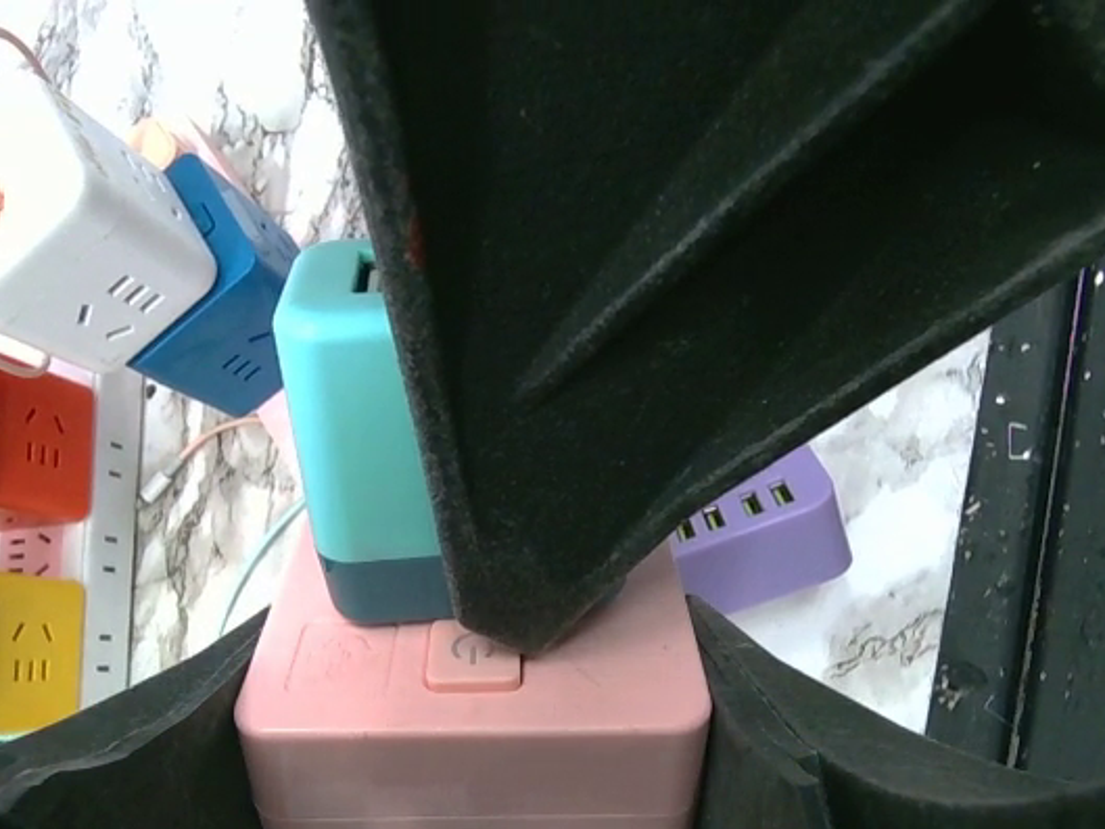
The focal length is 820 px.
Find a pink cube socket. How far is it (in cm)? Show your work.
Position in the image: (477, 804)
Opposite edges: (245, 753), (698, 772)
Size in pixels = √((698 − 245)² + (772 − 753)²) = 453 px
Real size ≈ 5.5 cm
Depth = focal length × real size / size in pixels = 820 × 5.5 / 453 = 10.0 cm
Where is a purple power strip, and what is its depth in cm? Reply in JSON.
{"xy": [769, 541], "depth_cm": 24.5}
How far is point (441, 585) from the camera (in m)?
0.105
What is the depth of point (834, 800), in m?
0.066
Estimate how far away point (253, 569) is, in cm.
35.0
